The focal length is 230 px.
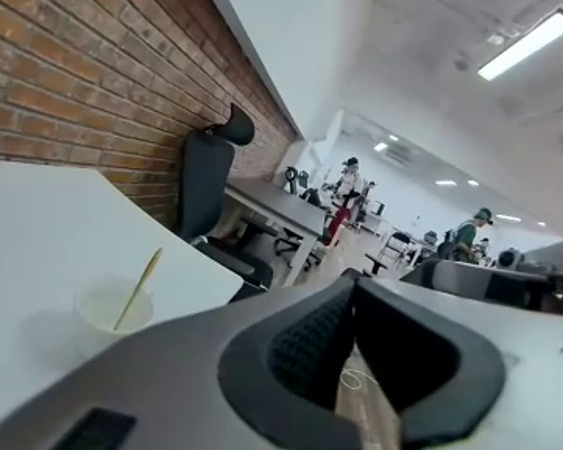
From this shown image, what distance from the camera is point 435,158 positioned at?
2.835 m

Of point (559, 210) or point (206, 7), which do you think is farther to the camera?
point (559, 210)

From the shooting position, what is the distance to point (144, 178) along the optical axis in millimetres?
1007

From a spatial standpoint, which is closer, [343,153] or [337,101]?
[337,101]

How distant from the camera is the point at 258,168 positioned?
242.0cm

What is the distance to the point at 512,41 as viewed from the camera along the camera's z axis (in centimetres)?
93.9

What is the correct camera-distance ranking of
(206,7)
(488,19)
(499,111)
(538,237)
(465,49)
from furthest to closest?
(538,237) > (499,111) > (465,49) > (488,19) > (206,7)

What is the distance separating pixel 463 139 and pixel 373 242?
9.490 feet

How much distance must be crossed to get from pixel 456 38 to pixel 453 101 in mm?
1232

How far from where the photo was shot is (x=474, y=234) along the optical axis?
233.5cm

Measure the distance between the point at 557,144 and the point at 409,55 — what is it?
10.420 feet

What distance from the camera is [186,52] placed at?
751 mm

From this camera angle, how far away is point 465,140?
2602 mm

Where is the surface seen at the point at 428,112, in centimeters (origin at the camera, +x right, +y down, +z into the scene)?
(206.8, -157.3, 266.2)

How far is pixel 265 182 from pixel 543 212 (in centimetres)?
449.6

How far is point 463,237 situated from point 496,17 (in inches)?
95.52

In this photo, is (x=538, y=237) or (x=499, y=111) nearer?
(x=499, y=111)

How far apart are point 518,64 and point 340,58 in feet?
7.392

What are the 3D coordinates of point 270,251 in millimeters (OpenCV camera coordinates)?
(-135, 322, 3009)

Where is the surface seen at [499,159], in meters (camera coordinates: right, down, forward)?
(3.302, -0.842, 2.506)

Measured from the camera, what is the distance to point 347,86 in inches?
114.80

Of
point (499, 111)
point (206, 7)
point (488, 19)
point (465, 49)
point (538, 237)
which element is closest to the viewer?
point (206, 7)

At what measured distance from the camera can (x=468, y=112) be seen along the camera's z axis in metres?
2.468
